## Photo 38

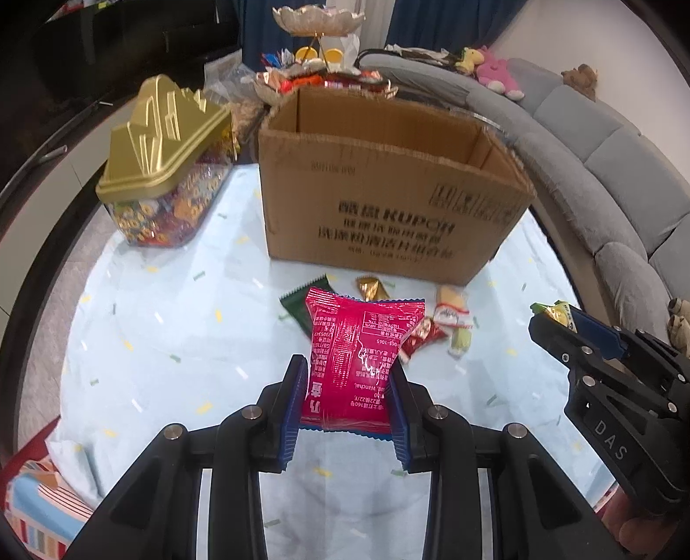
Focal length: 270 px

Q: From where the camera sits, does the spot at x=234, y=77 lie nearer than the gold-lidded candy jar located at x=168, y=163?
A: No.
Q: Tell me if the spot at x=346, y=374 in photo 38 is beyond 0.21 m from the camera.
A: No.
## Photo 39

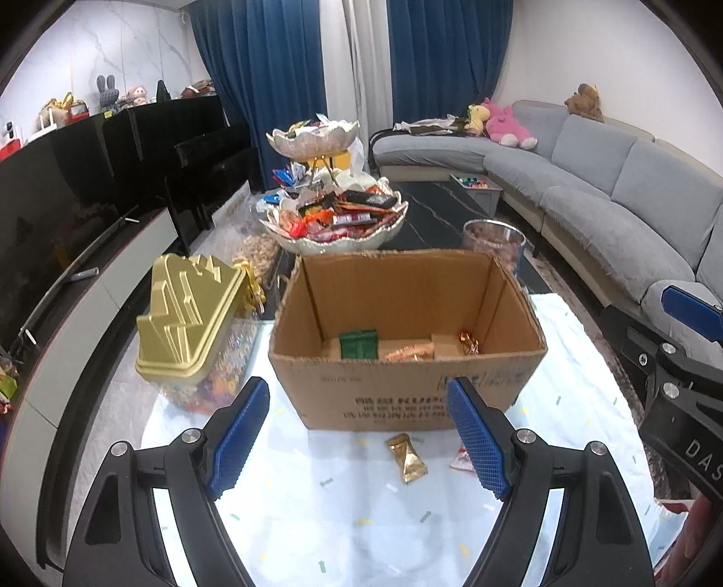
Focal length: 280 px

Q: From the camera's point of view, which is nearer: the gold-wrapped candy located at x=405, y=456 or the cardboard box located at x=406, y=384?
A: The cardboard box.
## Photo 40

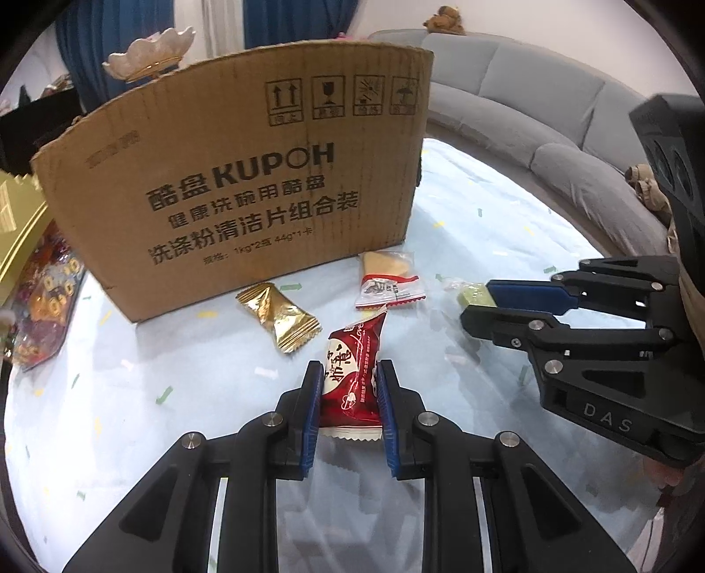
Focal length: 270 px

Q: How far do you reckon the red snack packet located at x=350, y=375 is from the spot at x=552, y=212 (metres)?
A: approx 0.332 m
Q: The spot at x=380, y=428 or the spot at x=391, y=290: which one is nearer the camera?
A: The spot at x=380, y=428 is closer.
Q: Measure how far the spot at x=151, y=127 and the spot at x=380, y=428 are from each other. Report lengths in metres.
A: ~0.168 m
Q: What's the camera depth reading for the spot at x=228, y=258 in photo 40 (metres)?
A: 0.159 m, roughly.
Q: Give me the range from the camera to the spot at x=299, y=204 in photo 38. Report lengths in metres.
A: The depth is 0.221 m.
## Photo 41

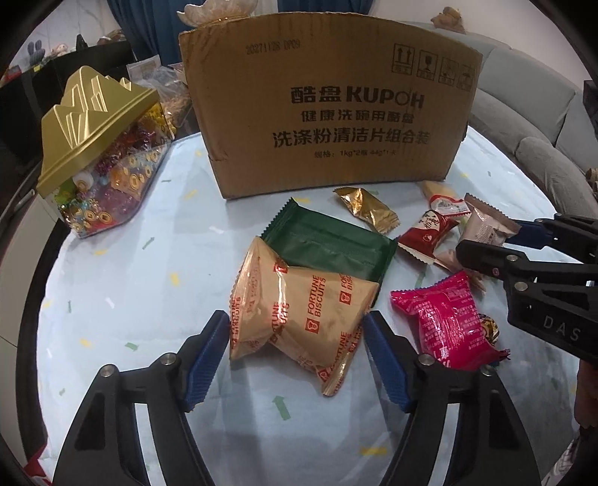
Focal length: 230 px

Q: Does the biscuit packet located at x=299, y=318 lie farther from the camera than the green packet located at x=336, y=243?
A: No.
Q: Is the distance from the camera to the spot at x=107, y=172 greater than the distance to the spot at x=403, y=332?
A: Yes.
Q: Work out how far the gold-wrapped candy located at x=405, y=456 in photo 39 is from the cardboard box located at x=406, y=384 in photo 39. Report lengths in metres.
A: Somewhere around 0.113 m.
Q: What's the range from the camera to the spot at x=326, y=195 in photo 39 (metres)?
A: Roughly 0.563 m from the viewpoint.
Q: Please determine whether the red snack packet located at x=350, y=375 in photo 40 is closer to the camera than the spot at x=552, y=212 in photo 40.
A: Yes.
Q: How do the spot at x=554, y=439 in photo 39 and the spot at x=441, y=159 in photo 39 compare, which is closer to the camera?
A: The spot at x=554, y=439 in photo 39, I think.
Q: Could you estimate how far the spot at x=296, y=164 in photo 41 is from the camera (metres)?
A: Around 0.177 m.
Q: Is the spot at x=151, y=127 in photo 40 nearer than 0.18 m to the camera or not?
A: Yes.
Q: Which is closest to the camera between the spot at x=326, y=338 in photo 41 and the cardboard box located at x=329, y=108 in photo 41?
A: I'd say the spot at x=326, y=338 in photo 41.
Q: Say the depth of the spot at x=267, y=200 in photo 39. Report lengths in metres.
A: That's 0.700 m.
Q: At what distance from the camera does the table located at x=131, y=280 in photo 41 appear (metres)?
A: About 0.156 m.
